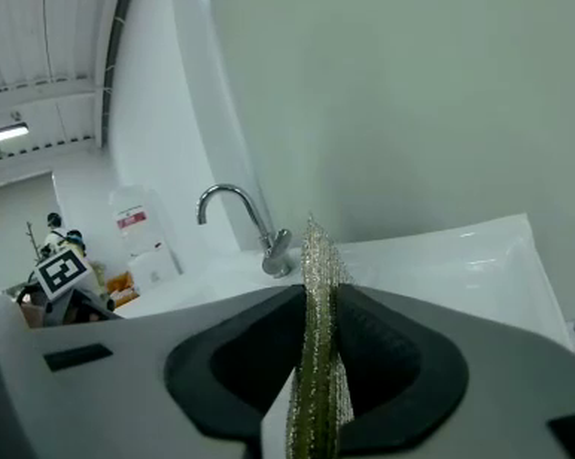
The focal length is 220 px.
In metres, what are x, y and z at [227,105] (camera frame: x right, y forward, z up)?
(-0.250, 0.784, 0.471)

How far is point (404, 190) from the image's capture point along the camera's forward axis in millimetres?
480

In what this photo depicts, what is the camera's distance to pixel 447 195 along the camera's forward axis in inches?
16.36

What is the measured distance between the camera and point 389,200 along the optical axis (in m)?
0.52

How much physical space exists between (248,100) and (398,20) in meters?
0.57

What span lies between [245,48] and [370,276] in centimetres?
83.5

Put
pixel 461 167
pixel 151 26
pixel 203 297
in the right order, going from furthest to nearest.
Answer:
pixel 151 26
pixel 203 297
pixel 461 167

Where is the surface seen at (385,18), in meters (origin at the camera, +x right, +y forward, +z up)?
(0.210, 0.332, 0.467)

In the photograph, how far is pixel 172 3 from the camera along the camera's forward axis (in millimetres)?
605

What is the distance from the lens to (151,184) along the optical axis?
141.1 centimetres

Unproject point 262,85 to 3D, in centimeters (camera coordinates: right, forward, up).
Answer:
(-9.6, 65.4, 47.2)

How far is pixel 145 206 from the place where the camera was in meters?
1.49

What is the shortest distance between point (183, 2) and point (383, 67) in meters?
0.94

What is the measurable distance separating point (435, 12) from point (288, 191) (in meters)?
0.65

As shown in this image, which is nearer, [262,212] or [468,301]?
[468,301]

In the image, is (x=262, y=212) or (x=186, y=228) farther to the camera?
(x=186, y=228)

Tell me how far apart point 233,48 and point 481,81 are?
0.84m

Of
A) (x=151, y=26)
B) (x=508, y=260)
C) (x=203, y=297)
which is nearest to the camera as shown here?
(x=508, y=260)

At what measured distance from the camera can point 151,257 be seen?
1510 millimetres

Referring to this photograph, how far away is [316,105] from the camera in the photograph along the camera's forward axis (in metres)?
0.55

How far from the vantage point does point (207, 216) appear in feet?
2.93

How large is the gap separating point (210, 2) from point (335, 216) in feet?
3.61

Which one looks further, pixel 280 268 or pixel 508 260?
pixel 280 268
